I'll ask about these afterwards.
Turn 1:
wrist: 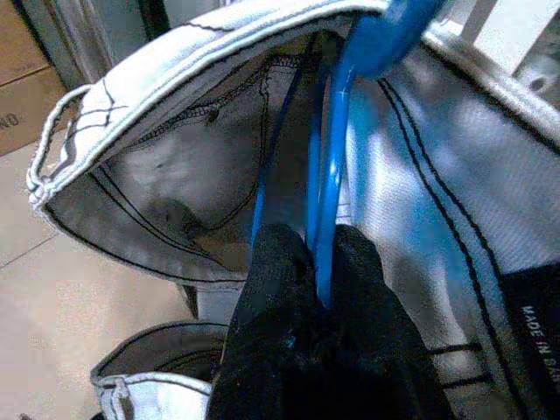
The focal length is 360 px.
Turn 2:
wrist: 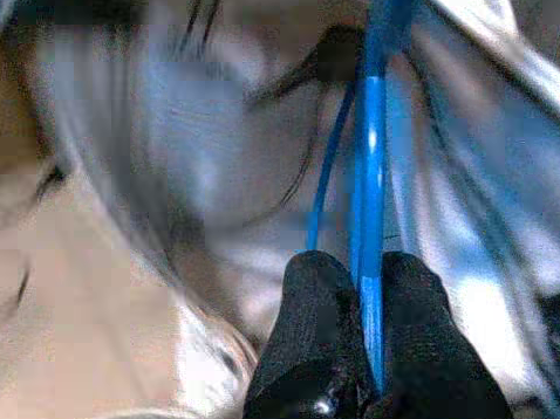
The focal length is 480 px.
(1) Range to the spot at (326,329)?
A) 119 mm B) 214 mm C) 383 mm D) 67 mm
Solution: D
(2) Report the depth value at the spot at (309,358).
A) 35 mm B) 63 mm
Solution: B
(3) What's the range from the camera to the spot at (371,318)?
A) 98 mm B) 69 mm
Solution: B
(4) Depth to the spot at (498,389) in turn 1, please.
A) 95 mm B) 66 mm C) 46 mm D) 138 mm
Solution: A
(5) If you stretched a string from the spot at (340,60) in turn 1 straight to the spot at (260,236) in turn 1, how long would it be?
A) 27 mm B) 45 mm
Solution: B
